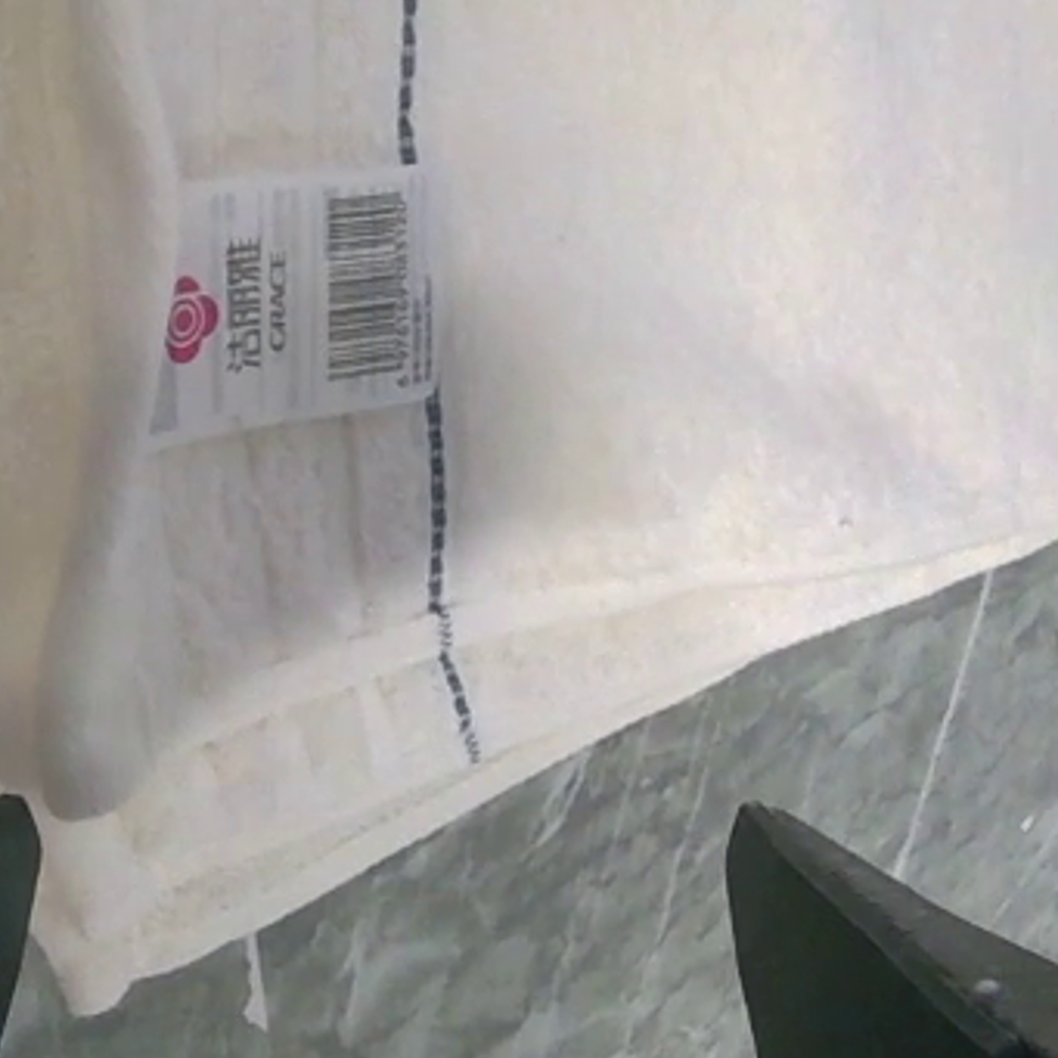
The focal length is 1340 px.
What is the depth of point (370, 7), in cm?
16.8
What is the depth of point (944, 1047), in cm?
8.8
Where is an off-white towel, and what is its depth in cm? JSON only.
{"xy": [848, 162], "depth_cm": 21.7}
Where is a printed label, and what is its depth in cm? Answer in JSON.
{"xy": [302, 296], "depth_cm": 16.8}
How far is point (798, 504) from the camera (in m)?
0.23
